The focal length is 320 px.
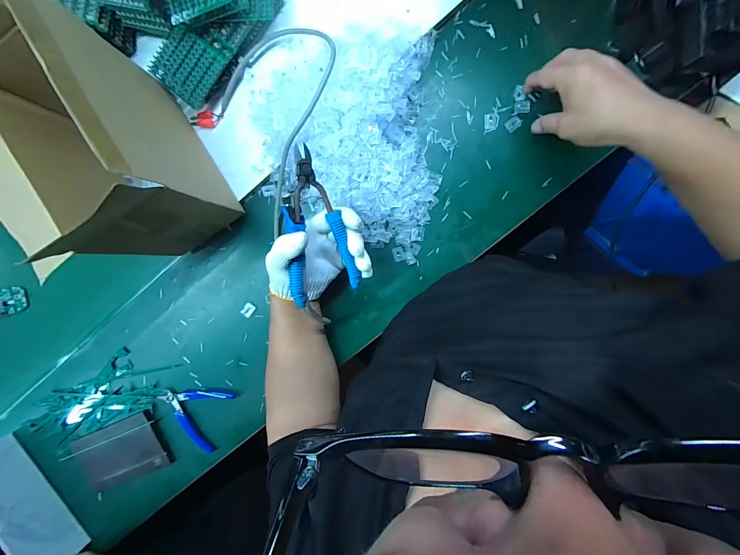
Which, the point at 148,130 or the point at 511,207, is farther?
the point at 511,207

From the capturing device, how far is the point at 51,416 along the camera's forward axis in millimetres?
509

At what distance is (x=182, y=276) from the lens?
0.499 m

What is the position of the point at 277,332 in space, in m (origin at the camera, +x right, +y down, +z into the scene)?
(-0.130, 0.077, 0.442)

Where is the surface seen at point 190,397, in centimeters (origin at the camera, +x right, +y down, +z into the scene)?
(-28.6, 19.1, 50.4)

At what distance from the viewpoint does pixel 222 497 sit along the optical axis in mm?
705

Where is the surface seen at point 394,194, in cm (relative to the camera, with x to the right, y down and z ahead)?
(3.5, -11.9, 45.6)

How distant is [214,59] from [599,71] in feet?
1.580

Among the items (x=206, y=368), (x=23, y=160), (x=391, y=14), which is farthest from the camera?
(x=206, y=368)

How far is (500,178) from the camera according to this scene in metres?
0.468

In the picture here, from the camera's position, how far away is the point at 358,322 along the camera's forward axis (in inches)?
19.50

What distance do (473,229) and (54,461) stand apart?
0.768m

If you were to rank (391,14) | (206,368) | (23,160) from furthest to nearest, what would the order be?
1. (206,368)
2. (391,14)
3. (23,160)

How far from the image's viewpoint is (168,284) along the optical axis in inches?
19.73

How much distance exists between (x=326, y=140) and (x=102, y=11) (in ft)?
1.177

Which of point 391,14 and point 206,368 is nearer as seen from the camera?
point 391,14

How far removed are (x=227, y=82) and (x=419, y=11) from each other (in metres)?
0.294

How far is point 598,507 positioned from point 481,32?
568mm

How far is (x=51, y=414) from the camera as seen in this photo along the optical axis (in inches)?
20.01

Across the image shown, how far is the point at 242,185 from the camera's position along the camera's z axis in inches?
19.32

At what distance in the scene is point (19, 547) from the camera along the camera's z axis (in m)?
0.470

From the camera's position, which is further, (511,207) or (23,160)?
(511,207)

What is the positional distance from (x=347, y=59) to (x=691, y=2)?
1.457ft
